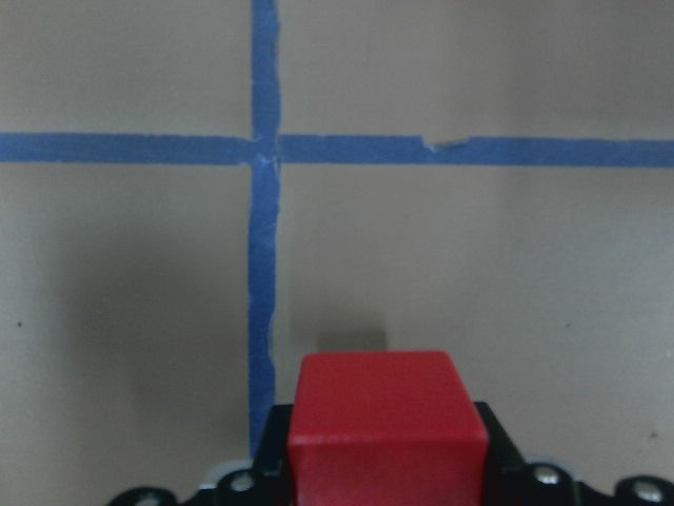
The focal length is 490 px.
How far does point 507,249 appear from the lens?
0.178 m

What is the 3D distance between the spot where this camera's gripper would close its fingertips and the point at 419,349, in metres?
0.036

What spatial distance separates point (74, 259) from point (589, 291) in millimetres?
187

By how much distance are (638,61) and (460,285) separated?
0.326ft

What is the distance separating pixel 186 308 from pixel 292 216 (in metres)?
0.050

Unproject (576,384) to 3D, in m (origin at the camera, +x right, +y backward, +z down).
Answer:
(0.091, -0.188, 0.050)

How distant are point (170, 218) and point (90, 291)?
0.039 metres

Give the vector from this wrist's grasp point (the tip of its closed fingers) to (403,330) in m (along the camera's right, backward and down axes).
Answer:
(0.011, -0.021, -0.029)

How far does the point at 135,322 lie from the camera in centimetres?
17.5

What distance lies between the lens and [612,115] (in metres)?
0.172

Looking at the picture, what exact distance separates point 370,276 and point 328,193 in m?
0.034

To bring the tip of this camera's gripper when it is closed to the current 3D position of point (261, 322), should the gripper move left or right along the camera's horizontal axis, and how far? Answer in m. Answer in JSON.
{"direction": "left", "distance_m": 0.041}

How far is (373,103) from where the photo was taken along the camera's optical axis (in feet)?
0.550

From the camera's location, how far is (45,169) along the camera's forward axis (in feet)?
0.545

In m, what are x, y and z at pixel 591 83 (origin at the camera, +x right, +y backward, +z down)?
(0.088, -0.170, -0.060)

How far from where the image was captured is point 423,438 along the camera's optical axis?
0.118 m

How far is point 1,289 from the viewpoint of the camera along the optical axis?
6.75 inches

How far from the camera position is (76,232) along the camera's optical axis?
0.170 m

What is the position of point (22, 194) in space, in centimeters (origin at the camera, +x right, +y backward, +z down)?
(-10.9, -16.7, -2.1)

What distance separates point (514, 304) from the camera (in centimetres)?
18.1

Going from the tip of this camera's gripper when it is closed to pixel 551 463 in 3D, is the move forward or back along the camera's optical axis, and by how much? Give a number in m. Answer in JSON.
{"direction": "back", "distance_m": 0.030}

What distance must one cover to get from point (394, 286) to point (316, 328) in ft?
0.106
